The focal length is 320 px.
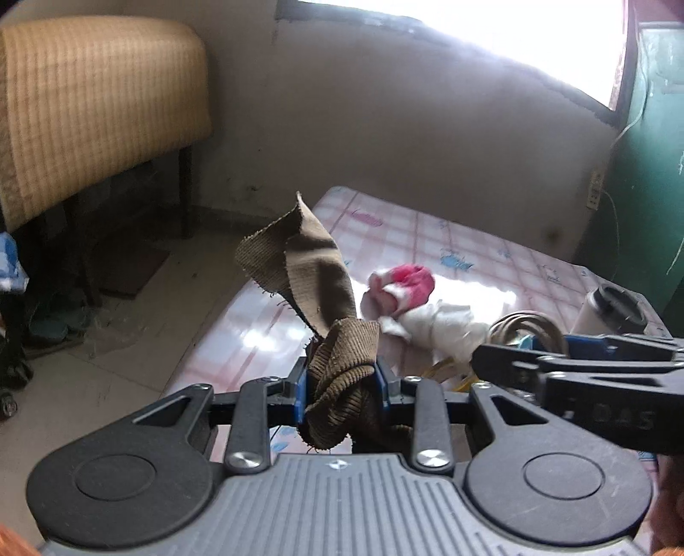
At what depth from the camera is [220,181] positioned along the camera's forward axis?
109.5 centimetres

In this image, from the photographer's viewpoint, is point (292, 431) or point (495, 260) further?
point (495, 260)

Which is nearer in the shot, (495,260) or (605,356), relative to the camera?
(605,356)

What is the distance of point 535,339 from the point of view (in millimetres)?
154

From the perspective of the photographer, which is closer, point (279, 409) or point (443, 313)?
point (279, 409)

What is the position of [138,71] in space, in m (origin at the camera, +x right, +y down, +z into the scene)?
(-0.480, -0.522, 0.497)

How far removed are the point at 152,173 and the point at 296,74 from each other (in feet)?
1.809

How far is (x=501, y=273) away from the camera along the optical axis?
0.466 meters

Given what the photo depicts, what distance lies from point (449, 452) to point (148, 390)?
737mm

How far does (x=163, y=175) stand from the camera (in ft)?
3.299

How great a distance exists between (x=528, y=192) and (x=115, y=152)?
1.284 metres

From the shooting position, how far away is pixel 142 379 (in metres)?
0.620

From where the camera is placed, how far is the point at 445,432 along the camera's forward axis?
0.228 ft

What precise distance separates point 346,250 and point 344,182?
0.731 meters

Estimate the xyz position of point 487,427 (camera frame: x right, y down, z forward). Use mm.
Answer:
(37, 34, 70)

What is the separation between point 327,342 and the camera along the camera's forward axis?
0.134 meters

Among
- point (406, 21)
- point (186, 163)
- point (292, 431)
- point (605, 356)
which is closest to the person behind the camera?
point (605, 356)

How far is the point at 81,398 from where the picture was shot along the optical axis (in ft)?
1.707

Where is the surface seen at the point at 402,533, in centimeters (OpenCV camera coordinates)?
(1.0, 4.0, 4.2)

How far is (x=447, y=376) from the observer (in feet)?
0.802

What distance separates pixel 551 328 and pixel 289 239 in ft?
0.480

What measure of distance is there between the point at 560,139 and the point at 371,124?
27.42 inches

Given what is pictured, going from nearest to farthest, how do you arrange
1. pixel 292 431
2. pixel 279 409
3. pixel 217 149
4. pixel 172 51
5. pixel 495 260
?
pixel 279 409
pixel 292 431
pixel 495 260
pixel 172 51
pixel 217 149
